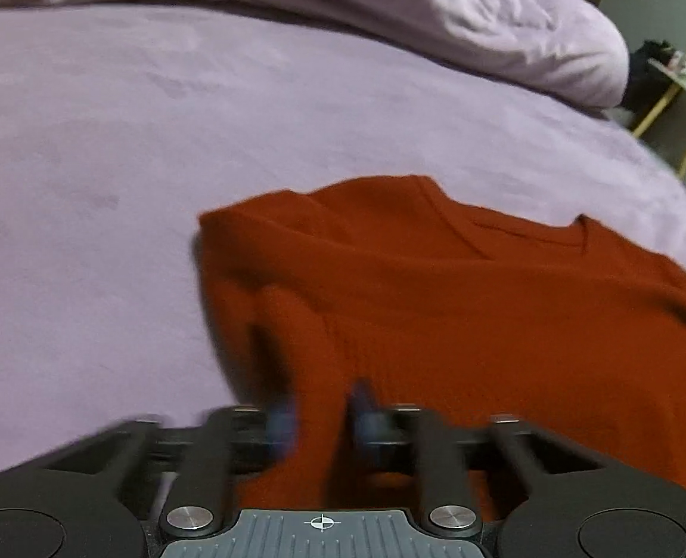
Which is nearest the camera out of pixel column 230, row 240 and pixel column 109, row 484?
Answer: pixel column 109, row 484
From where this photo was taken, how far away is pixel column 396, row 155, in millimetres? A rough figure will do. Digits only.
Answer: 354
Depth-wise, how much farther is pixel column 496, row 276 than pixel column 89, row 321, in millimetres? A rough figure will do. Digits only.
Answer: 62
What's the length of the vector from pixel column 89, row 321 to pixel column 109, row 484, in millimetres? A rough figure will do. Digits only.
Answer: 130
